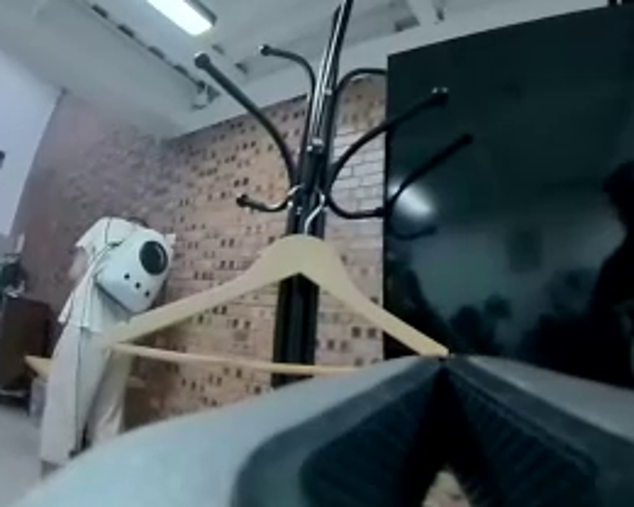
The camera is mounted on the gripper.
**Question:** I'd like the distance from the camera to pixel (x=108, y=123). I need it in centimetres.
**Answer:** about 342.8cm

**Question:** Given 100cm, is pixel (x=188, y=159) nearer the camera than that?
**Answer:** nope

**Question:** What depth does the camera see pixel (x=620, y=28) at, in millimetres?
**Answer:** about 360mm

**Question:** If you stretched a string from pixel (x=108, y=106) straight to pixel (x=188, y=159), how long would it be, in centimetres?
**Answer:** about 75.5cm

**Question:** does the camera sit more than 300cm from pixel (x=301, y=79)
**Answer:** nope

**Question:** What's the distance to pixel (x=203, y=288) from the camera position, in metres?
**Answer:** about 1.967m

